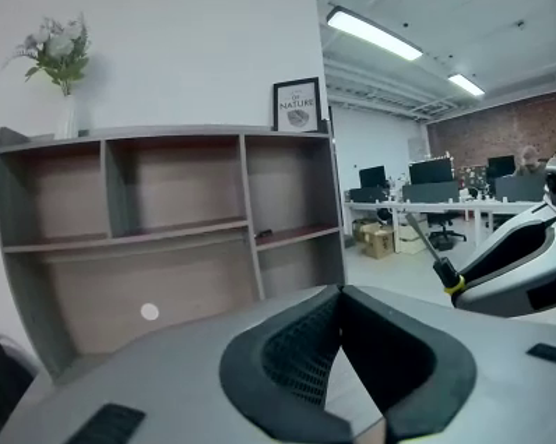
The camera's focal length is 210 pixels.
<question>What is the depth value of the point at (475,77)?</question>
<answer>about 2.13 m</answer>
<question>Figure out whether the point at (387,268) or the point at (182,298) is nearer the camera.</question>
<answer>the point at (182,298)</answer>
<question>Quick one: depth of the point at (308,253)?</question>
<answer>about 0.74 m</answer>
